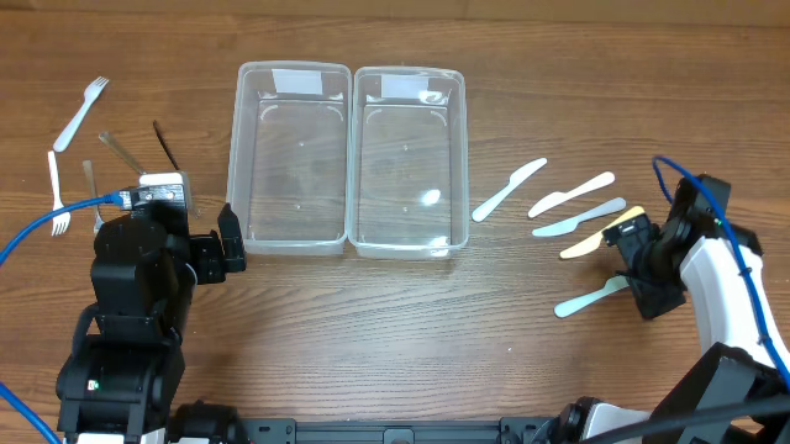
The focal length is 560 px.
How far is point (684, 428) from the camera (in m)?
0.446
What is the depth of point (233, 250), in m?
0.619
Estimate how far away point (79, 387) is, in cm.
43.9
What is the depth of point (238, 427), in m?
0.706
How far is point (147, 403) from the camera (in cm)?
43.9
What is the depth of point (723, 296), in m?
0.519
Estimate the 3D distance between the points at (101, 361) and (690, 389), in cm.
47.7
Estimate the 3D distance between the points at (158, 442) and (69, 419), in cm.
7.0
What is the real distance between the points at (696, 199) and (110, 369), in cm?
65.0
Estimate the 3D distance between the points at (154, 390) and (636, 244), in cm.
63.9
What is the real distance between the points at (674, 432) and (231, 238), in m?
0.458
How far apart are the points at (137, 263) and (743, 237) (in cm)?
60.0
